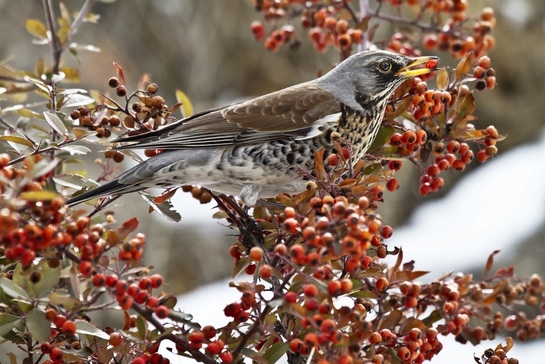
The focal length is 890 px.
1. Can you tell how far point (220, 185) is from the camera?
About 55.1 centimetres.
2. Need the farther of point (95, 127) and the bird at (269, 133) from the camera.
The bird at (269, 133).
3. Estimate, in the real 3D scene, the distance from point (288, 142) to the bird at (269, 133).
About 1.6 centimetres.
